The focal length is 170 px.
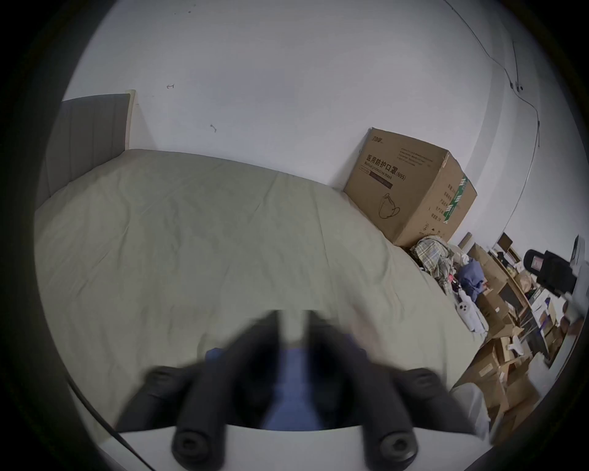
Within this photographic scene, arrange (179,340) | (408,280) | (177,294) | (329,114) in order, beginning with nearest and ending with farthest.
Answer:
(179,340)
(177,294)
(408,280)
(329,114)

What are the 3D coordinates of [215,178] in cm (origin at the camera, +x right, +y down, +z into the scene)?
(-32.0, -23.6, 63.4)

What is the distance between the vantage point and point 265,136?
0.890 meters

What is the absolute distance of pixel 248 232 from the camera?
1.403 ft

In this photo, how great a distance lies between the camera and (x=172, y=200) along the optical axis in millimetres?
415

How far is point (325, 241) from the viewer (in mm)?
518

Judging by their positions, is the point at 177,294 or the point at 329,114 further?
the point at 329,114

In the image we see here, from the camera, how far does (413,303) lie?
41.4 centimetres

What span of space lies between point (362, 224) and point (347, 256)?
1.116ft

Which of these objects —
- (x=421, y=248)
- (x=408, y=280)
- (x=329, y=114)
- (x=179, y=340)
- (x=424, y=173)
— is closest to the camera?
(x=179, y=340)

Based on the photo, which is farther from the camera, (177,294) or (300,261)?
(300,261)

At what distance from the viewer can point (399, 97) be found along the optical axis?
2.629ft

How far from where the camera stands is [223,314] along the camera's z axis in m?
0.239

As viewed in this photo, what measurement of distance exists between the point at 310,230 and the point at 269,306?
0.310 meters

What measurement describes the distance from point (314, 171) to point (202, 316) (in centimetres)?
105.2

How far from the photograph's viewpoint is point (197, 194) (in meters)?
0.485

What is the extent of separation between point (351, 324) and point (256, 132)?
1.005 m

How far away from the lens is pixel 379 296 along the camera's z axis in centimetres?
39.7

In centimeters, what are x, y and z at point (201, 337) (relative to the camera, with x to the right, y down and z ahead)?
(-13.2, 14.3, 19.6)

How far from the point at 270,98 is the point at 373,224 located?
2.888 feet

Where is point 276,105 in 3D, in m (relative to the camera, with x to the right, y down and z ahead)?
(-0.101, -0.727, 0.789)

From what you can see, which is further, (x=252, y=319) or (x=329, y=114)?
(x=329, y=114)

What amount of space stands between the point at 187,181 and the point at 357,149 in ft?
3.362
